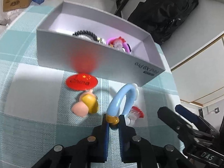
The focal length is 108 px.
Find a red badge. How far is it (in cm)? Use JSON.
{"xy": [82, 82], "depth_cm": 12.8}
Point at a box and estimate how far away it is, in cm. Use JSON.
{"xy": [95, 64], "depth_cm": 13.3}
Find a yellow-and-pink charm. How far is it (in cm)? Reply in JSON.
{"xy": [87, 106], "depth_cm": 11.7}
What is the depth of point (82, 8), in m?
0.133
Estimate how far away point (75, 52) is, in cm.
11.1
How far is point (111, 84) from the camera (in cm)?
17.0
